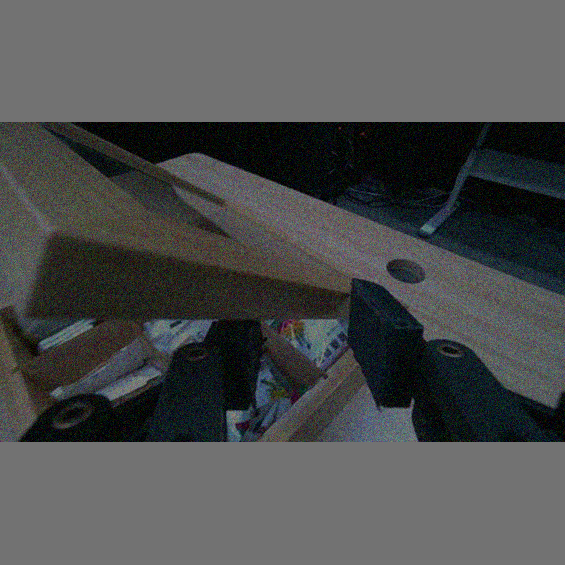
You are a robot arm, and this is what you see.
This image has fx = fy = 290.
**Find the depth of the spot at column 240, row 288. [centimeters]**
6.4 cm

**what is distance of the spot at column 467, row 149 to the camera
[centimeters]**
170.2 cm

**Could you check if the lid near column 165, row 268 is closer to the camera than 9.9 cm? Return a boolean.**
true

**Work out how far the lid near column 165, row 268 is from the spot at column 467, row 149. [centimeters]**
214.2 cm

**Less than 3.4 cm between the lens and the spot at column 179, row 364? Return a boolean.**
false

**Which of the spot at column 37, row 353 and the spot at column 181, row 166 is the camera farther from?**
the spot at column 181, row 166

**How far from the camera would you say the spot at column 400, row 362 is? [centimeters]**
7.3 cm

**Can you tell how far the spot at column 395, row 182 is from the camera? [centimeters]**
171.3 cm

